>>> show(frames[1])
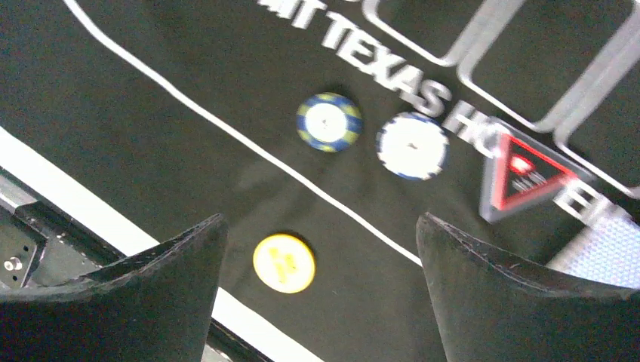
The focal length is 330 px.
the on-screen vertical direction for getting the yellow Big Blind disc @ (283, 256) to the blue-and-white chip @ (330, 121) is up
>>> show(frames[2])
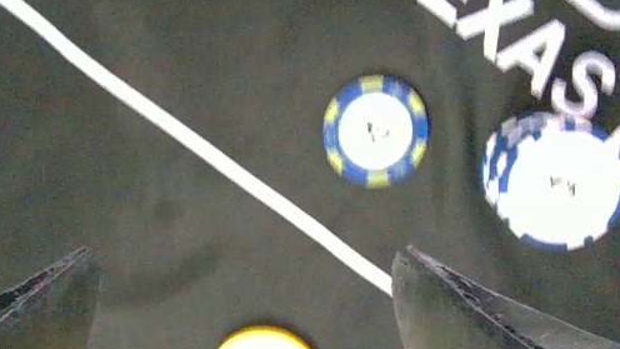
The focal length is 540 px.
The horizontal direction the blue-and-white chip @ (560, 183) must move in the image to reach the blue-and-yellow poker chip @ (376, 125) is left.
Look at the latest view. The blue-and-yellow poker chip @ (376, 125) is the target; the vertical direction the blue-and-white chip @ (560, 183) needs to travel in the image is up.
